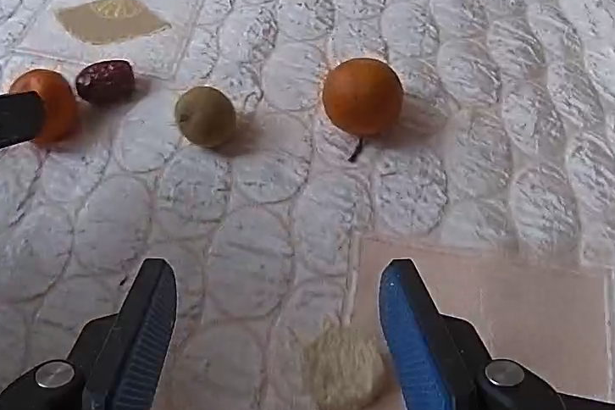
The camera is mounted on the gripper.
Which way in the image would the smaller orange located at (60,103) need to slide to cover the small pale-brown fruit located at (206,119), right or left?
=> Right
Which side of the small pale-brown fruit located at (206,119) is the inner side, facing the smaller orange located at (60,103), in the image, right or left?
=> Left
